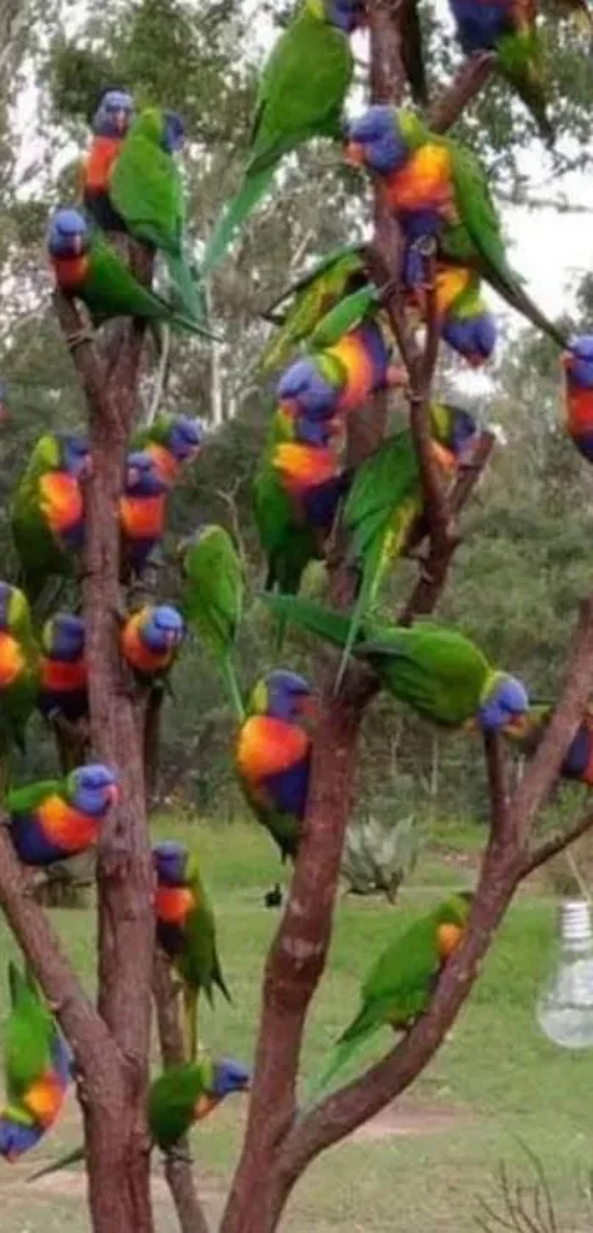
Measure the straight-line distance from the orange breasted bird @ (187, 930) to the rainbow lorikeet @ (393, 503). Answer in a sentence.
They're about 0.52 m apart.

